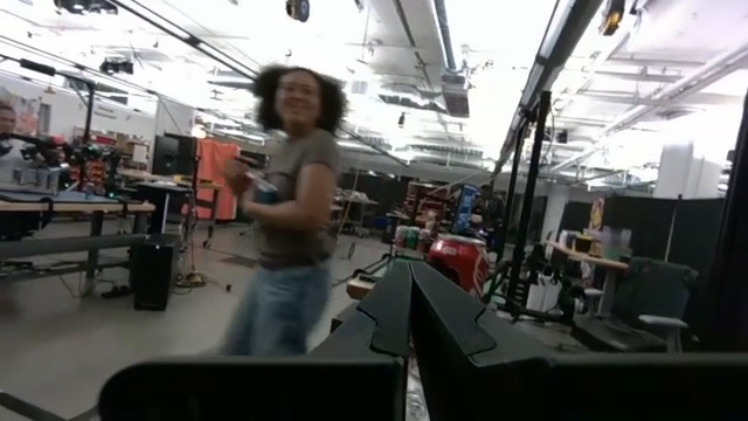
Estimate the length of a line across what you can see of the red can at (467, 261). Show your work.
True size ~ 6.6 cm
Edge pixels: (435, 242), (487, 273)
Apparent size = sqrt((487 - 435)**2 + (273 - 242)**2) = 61 px
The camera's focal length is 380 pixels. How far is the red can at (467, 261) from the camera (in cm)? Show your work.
Distance from the camera = focal length * true size / apparent size = 380 * 6.6 / 61 = 41.1 cm
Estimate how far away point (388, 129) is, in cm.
581.5
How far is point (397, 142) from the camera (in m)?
5.831
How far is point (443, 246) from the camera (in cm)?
41.1
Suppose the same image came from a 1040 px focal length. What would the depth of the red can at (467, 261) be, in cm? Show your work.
Distance from the camera = focal length * true size / apparent size = 1040 * 6.6 / 61 = 112.5 cm
